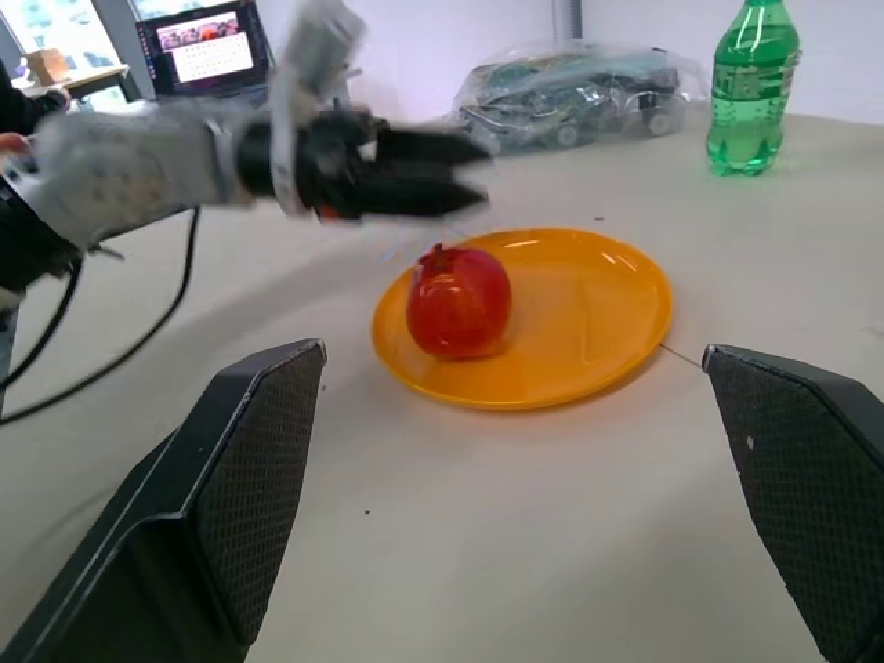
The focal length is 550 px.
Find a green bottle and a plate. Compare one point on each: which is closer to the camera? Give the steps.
Green bottle: pixel (760, 49), depth ≈ 45.6 cm
Plate: pixel (590, 318), depth ≈ 36.0 cm
Comparison: 36.0 < 45.6
Closer to the camera: plate
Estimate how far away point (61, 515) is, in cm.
32.0
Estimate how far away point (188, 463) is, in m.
0.062
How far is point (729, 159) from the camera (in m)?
0.507
